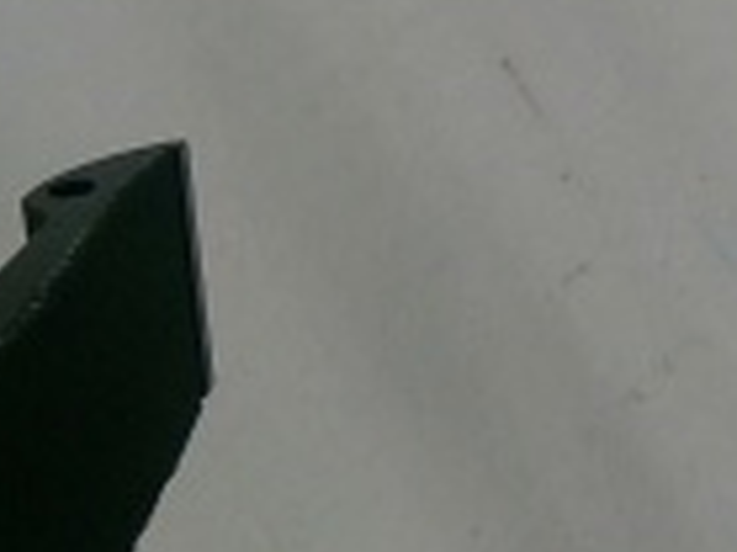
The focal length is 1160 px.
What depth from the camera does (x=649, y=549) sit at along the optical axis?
0.775ft

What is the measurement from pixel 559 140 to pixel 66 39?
10.1 centimetres

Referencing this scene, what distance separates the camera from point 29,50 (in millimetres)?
235

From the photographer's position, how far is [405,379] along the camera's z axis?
236 millimetres

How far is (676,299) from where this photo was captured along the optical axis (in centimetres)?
23.8

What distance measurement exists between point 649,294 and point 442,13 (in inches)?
2.88

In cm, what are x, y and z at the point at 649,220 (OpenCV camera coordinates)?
(5.9, -1.2, 23.8)

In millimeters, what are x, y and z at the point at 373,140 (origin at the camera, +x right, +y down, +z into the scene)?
(2, -28, 237)

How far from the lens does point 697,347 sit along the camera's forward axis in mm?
238

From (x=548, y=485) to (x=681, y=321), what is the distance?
0.043 metres

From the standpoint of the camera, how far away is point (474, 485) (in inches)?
9.27

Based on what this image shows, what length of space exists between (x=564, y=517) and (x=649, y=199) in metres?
0.067

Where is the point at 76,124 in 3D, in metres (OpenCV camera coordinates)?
(-0.057, -0.030, 0.235)

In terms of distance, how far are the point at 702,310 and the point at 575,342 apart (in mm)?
28

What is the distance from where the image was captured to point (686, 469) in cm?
23.7

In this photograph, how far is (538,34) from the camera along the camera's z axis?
0.239 m

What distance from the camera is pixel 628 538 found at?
0.236m
